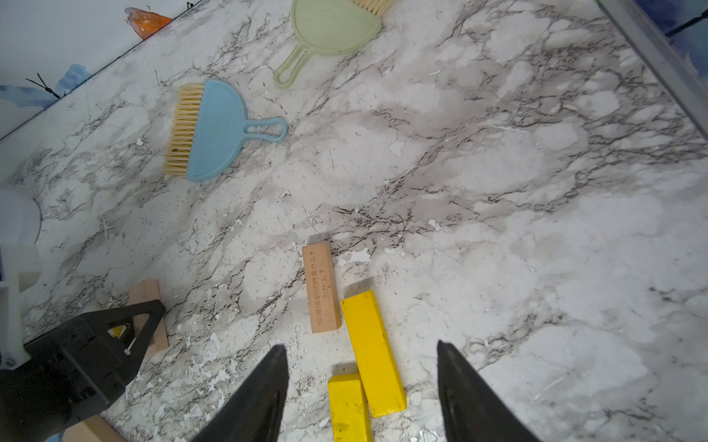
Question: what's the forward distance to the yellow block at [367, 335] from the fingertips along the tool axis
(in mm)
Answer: 88 mm

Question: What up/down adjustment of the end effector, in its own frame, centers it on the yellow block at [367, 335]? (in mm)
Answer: down by 92 mm

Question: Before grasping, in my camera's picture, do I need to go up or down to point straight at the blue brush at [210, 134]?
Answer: up

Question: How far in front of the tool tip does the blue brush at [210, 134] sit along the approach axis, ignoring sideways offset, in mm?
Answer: 244 mm

